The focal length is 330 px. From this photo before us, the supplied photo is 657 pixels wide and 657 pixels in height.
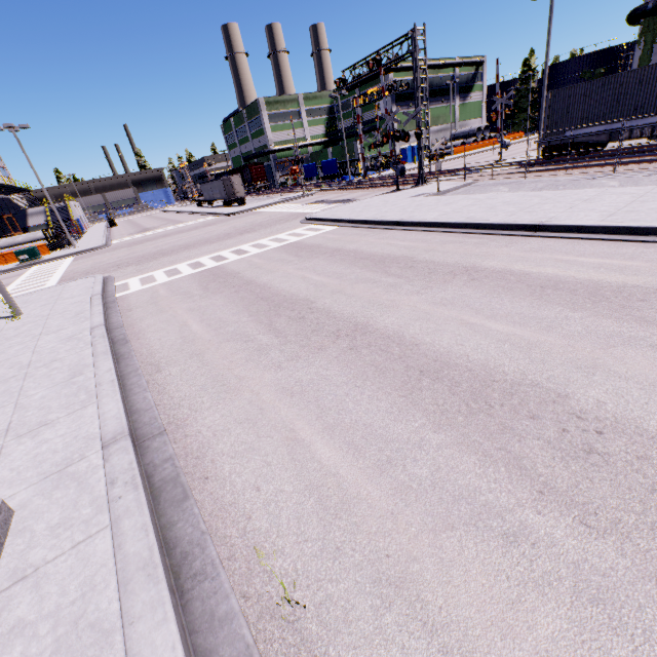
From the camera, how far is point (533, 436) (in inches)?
141

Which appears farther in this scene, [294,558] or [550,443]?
[550,443]

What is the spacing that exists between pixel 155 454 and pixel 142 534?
4.55 ft

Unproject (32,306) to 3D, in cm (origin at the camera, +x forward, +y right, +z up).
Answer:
(1255, -1131, 84)

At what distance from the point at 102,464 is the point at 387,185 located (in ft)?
97.0

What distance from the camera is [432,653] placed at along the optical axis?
7.29 feet

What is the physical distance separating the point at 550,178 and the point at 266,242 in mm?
15448

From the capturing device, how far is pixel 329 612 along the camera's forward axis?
2531 mm

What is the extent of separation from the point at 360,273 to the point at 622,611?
27.0ft

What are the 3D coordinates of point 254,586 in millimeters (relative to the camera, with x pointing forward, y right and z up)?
(2785, -631, -2189)

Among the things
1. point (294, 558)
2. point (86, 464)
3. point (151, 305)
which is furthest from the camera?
point (151, 305)

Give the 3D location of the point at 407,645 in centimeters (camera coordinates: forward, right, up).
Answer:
(228, 55, -220)

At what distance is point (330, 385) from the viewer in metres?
5.09

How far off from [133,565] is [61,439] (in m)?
2.84

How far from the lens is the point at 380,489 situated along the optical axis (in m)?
3.37

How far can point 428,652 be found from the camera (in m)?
2.23

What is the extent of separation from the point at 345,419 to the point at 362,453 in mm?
625

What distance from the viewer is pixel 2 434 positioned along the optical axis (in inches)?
200

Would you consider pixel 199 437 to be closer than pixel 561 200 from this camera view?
Yes

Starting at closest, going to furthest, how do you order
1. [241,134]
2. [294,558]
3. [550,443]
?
[294,558], [550,443], [241,134]

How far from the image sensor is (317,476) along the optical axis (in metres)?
3.64

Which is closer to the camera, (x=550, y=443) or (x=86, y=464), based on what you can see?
(x=550, y=443)

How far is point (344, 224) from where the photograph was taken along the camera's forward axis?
16859mm
